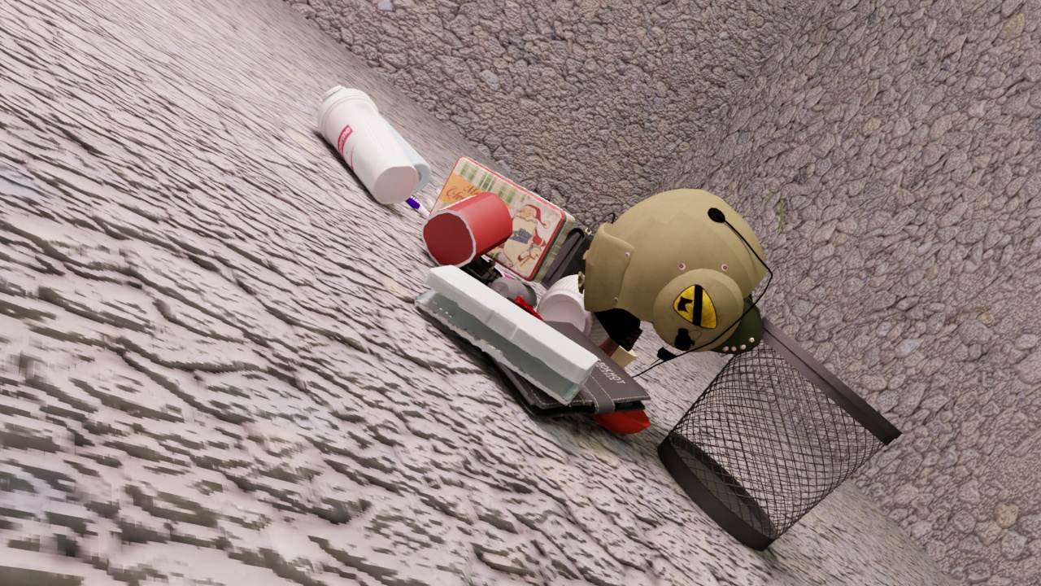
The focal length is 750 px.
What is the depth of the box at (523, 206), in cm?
109.3
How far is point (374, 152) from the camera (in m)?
1.067
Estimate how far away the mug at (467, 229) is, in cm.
102.6
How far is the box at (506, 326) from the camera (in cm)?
78.9
